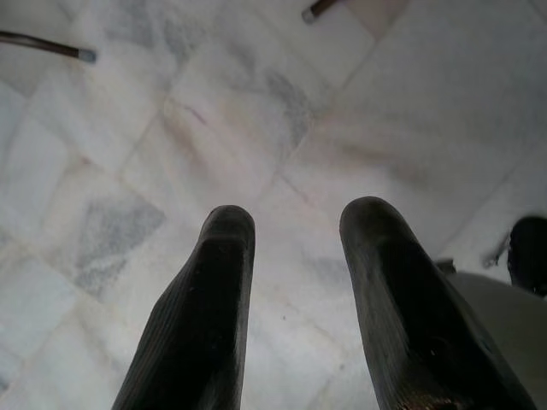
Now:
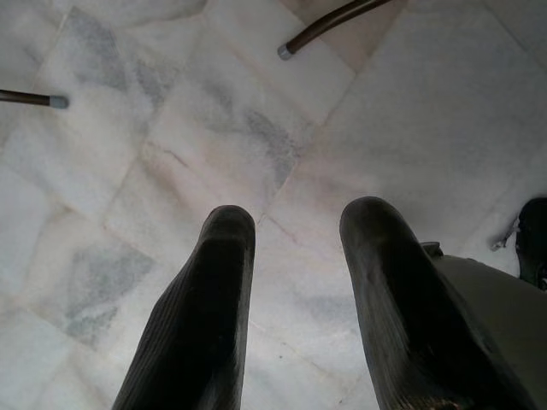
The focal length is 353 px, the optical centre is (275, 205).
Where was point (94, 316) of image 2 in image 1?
[103, 267]
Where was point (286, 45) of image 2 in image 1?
[311, 8]
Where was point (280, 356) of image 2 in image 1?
[284, 317]
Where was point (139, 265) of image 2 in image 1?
[151, 219]
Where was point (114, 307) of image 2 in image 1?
[123, 259]
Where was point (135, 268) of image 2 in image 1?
[147, 222]
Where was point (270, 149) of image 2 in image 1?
[288, 110]
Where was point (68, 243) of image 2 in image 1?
[84, 194]
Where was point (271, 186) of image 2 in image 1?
[286, 146]
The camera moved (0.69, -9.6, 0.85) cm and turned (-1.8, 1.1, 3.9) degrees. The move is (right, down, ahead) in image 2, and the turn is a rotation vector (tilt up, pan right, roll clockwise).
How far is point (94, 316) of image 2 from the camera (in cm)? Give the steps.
In image 1: (103, 267)
Lens distortion: small
Without the rotation = (103, 267) rotated by (1.8, -1.1, -3.9) degrees = (100, 268)
Parallax in y = 268 - 316 = -48 px
Pixels from centre = 268 - 205 = 63 px
Depth = (focal length · move down - pixels from centre · move ahead) / parallax = (353 · (-9.6) - 63 · 0.85) / (-48) = (-3388.8 - 53.55) / (-48) = -3442.35 / (-48) = 71.7 cm
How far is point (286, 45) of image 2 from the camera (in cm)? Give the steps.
In image 1: (311, 8)
Lens distortion: small
Without the rotation = (311, 8) rotated by (1.8, -1.1, -3.9) degrees = (291, -8)
Parallax in y = -8 - 45 = -53 px
Pixels from centre = -8 - 205 = -213 px
Depth = (focal length · move down - pixels from centre · move ahead) / parallax = (353 · (-9.6) - (-213) · 0.85) / (-53) = (-3388.8 - (-181.05)) / (-53) = -3207.75 / (-53) = 60.5 cm
